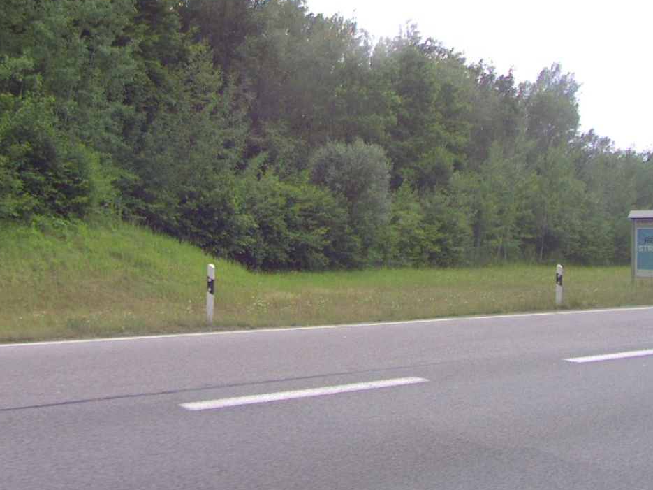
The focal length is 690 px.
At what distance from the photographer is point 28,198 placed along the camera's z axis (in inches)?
651

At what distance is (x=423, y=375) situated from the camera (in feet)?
25.1

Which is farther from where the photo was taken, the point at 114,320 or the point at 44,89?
the point at 44,89

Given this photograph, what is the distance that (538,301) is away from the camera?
17.5m

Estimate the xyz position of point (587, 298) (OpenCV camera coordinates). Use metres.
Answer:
(6.39, 1.27, 18.88)

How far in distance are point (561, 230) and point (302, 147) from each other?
22.7 m

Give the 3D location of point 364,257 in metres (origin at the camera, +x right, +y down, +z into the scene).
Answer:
(1.81, 0.61, 35.99)

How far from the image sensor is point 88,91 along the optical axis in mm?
19905

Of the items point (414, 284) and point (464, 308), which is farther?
point (414, 284)

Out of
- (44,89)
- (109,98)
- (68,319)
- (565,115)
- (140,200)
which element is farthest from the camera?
(565,115)

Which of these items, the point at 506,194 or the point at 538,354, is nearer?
the point at 538,354

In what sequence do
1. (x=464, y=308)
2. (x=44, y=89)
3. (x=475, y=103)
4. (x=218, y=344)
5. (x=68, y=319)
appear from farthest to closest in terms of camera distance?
1. (x=475, y=103)
2. (x=44, y=89)
3. (x=464, y=308)
4. (x=68, y=319)
5. (x=218, y=344)

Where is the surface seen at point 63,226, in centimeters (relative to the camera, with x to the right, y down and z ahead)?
(-663, -46, 1656)

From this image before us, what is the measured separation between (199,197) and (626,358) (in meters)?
18.9

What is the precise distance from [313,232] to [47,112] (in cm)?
1552

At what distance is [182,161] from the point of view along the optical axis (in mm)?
25542

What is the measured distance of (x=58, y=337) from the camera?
8.91 metres

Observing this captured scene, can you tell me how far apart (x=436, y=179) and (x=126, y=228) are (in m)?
30.4

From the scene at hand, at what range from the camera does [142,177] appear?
2539cm

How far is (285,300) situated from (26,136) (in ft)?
26.8

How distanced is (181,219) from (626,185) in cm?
5281

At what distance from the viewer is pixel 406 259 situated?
36.0 metres

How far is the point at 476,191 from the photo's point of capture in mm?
48428
